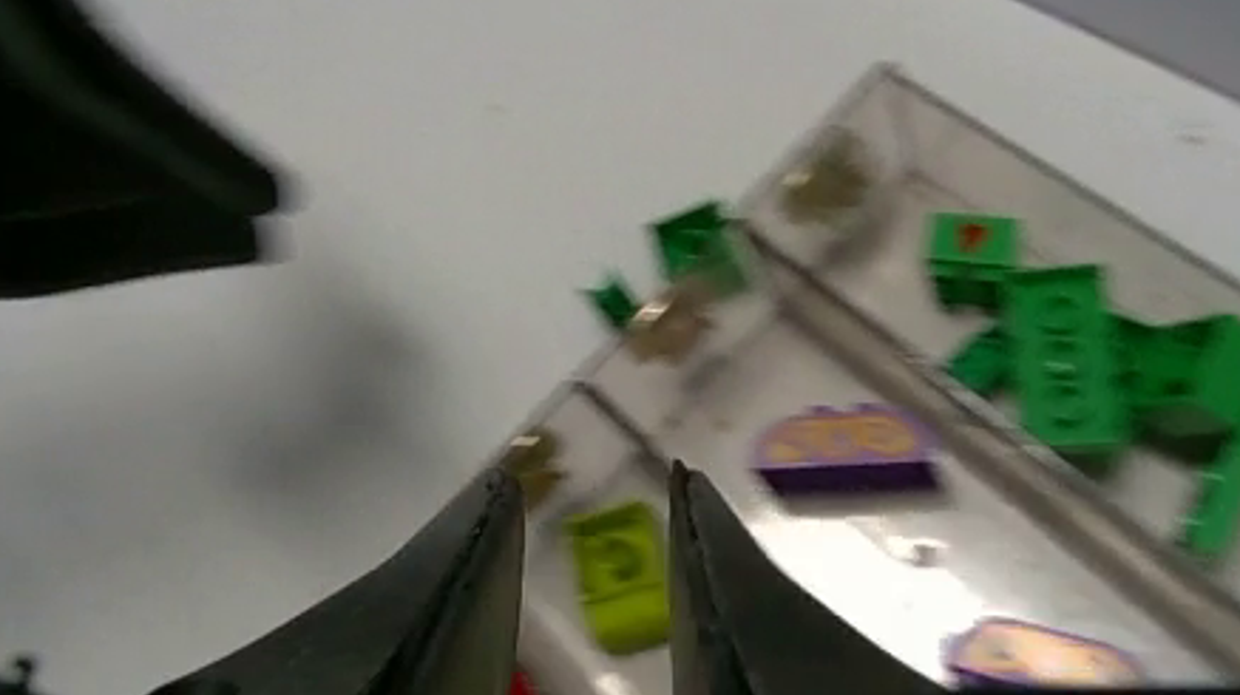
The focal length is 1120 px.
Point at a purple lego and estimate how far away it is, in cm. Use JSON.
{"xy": [872, 446], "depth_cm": 37.5}
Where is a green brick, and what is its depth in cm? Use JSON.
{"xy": [1224, 489], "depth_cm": 33.3}
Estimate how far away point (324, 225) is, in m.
0.549
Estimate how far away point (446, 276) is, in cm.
51.0
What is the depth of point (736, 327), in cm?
43.5
